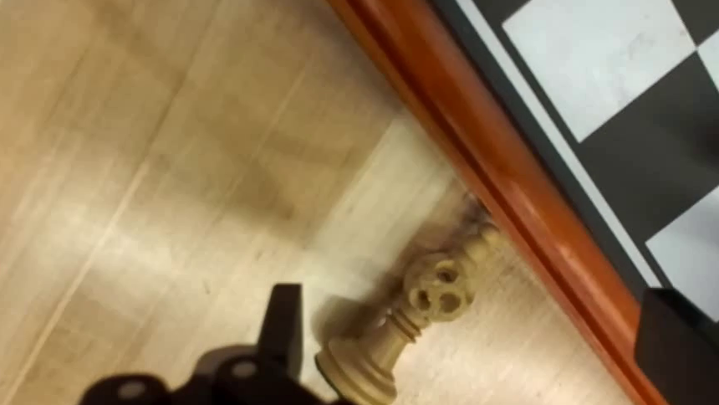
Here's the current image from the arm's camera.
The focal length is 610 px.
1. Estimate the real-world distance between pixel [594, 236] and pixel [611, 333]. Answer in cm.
3.6
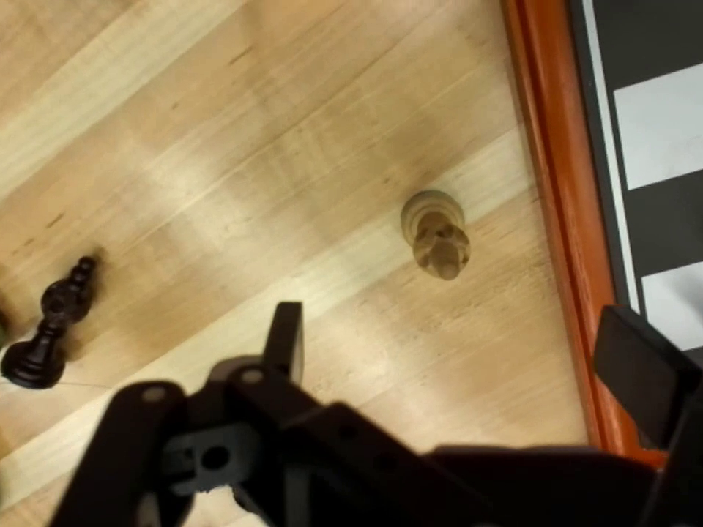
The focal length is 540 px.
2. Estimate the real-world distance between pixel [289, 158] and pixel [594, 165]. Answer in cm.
12.9
